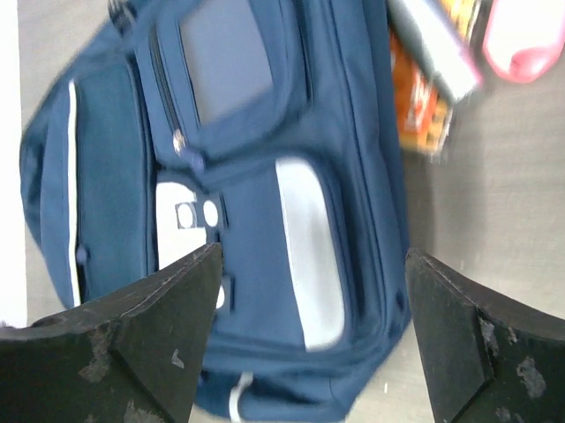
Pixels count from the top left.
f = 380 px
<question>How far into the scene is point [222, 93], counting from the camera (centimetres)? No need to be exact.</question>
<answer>About 26 cm.</answer>
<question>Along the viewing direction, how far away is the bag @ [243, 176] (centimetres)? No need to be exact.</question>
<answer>Its depth is about 25 cm.</answer>
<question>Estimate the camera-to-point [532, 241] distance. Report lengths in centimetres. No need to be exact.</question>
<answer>Somewhere near 22 cm.</answer>
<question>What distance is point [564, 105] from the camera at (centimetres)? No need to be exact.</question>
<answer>It's roughly 21 cm from the lens.</answer>
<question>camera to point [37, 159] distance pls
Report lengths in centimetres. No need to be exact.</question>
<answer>It's roughly 44 cm from the lens.</answer>
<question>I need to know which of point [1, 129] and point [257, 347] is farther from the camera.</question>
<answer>Point [1, 129] is the more distant one.</answer>
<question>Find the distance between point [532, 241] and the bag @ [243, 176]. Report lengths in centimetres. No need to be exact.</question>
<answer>Best guess: 19 cm.</answer>
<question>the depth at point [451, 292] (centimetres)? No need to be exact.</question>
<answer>Close to 9 cm.</answer>
